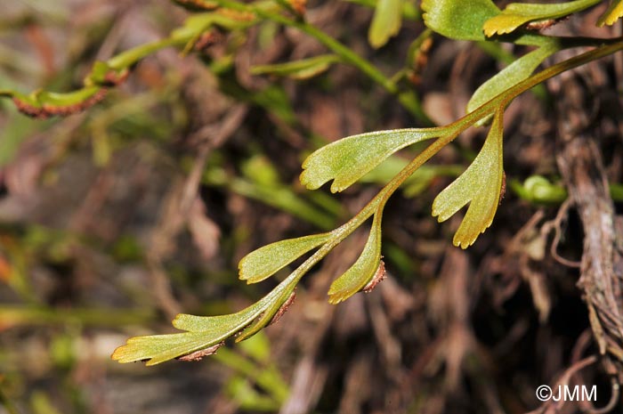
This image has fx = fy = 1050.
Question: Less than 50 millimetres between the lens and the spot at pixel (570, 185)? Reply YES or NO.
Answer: NO.

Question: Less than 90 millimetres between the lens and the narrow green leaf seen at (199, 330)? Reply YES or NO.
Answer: YES.

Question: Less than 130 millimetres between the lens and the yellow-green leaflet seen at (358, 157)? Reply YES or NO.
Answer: YES.

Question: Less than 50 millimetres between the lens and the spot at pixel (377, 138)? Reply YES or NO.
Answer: NO.

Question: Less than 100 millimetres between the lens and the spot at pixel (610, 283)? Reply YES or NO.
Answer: YES.

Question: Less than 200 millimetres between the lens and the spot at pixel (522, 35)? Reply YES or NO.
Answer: YES.

